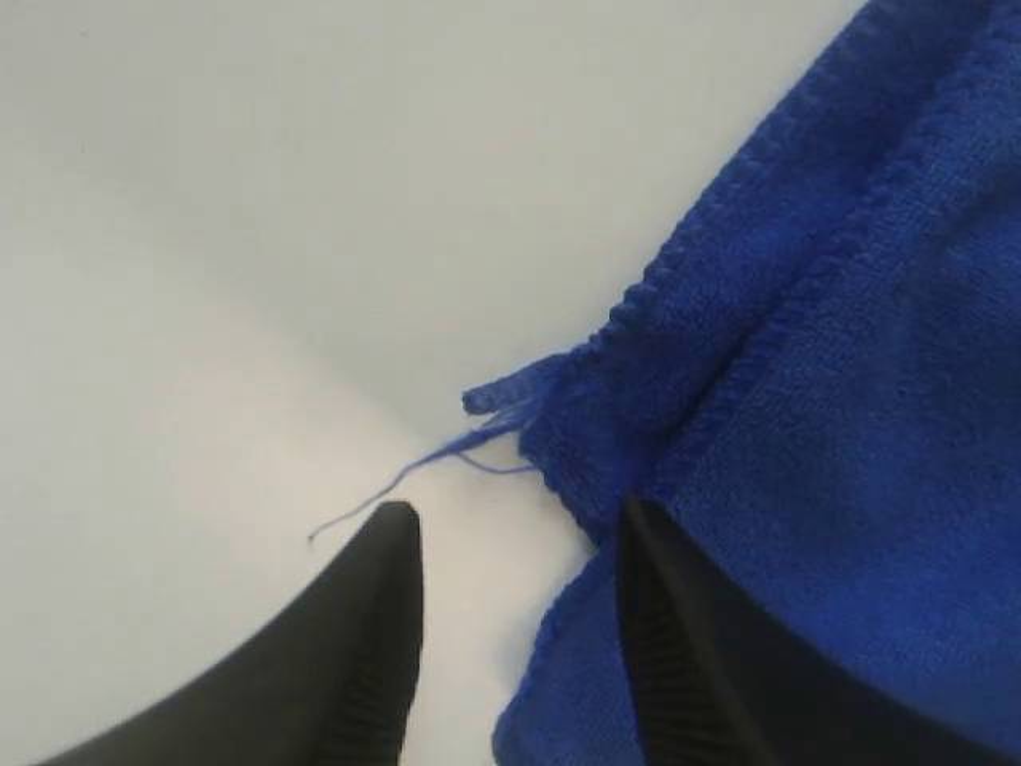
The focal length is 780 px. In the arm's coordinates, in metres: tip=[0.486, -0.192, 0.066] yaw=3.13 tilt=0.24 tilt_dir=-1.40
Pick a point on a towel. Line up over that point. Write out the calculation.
Towel: at (830, 401)
Spot straight below the gripper: (523, 488)
Offset right in the picture ≈ 0.055 m
Offset up in the picture ≈ 0.020 m
Picture right, in the arm's axes = (cos(yaw), sin(yaw)) = (cos(3.13), sin(3.13)) = (-1.000, 0.012)
Picture up, in the arm's axes = (-sin(yaw), cos(yaw)) = (-0.012, -1.000)
Move = offset right × picture right + offset up × picture up = 0.055 × (-1.000, 0.012) + 0.020 × (-0.012, -1.000) = (-0.055, -0.019) m
Goal = tip + move = (0.486, -0.192) + (-0.055, -0.019) = (0.431, -0.211) m
Length of the move = √((-0.055)² + (-0.019)²) = 0.058 m
Lined up before the move (within 0.02 m)? 0.058 ≥ 0.02, so no
